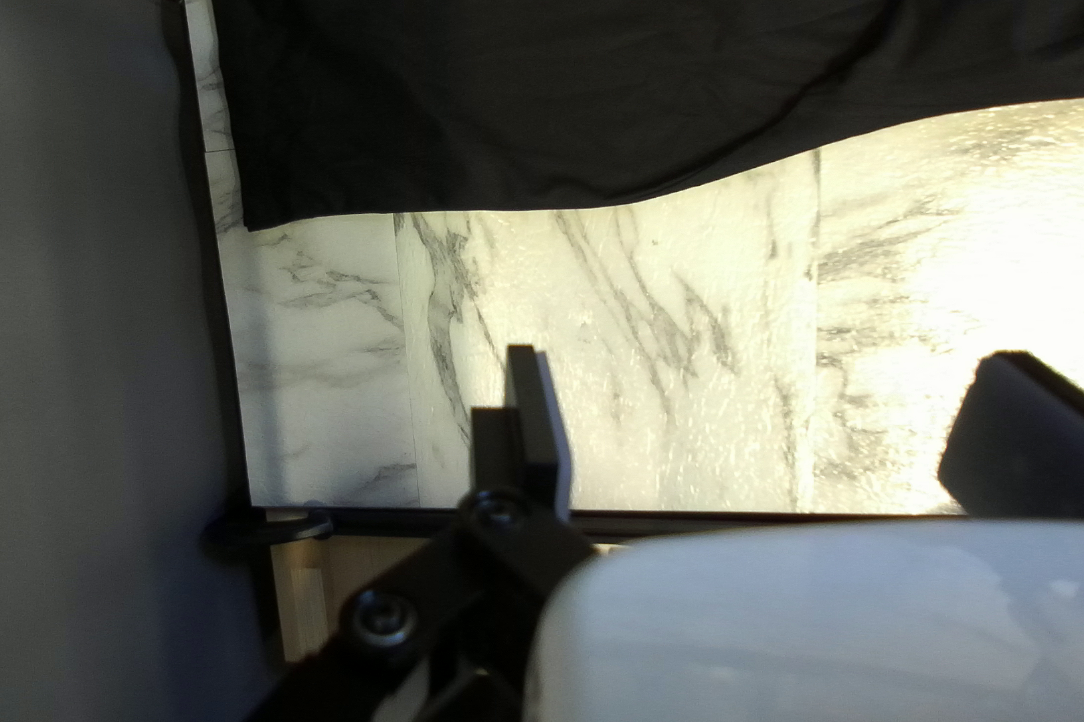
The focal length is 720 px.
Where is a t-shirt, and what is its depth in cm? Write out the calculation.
Location: (603, 107)
Edges: (231, 115), (938, 115)
Size in the image = 938 - 231 = 707 px
Physical size ≈ 50.5 cm
Depth = focal length × physical size / size in the image = 720 × 50.5 / 707 = 51.4 cm
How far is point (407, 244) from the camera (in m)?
0.571
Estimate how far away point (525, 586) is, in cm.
9.1
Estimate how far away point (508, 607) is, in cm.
10.0
